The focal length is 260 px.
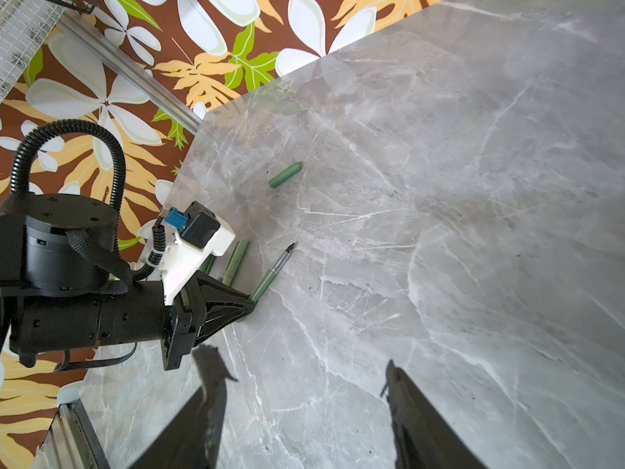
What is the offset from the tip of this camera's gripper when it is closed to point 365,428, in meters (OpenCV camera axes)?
(0.047, 0.100, 0.125)

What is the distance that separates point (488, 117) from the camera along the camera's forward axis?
0.26m

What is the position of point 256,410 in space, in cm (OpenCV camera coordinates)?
(-6.1, 17.8, 28.4)

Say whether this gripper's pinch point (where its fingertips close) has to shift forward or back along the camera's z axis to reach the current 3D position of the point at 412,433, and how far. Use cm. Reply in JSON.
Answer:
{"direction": "back", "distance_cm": 2.1}

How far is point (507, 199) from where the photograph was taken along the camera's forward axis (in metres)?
0.22

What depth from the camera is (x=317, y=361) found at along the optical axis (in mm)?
265

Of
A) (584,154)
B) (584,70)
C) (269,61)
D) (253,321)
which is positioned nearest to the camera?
(584,154)

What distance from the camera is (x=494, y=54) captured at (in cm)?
28.3

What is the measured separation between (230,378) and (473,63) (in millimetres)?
439

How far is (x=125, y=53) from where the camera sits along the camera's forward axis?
0.62 metres

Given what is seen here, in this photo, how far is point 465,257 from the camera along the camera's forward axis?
225 millimetres

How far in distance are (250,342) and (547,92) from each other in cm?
38.3

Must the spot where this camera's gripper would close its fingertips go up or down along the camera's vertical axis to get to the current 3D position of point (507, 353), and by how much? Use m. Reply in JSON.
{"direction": "down", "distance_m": 0.027}

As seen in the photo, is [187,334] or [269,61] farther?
[269,61]

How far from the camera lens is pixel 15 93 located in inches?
19.83

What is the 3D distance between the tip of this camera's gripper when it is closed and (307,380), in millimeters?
189

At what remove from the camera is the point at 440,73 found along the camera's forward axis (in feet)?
1.03

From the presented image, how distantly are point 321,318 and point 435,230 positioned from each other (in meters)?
0.14

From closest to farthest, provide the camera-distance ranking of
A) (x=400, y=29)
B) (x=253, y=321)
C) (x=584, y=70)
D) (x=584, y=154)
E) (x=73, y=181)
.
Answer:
1. (x=584, y=154)
2. (x=584, y=70)
3. (x=253, y=321)
4. (x=400, y=29)
5. (x=73, y=181)

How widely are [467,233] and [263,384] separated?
25.1 centimetres

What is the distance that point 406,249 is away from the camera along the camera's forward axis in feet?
0.84

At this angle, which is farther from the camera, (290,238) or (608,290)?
(290,238)

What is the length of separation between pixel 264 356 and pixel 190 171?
0.50 metres

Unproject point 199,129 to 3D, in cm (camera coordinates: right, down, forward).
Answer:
(-31.5, -27.3, 72.0)

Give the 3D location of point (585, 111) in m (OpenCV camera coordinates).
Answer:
(0.216, -0.091, 0.216)

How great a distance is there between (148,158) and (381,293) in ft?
2.37

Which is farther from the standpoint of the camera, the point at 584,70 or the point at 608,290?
the point at 584,70
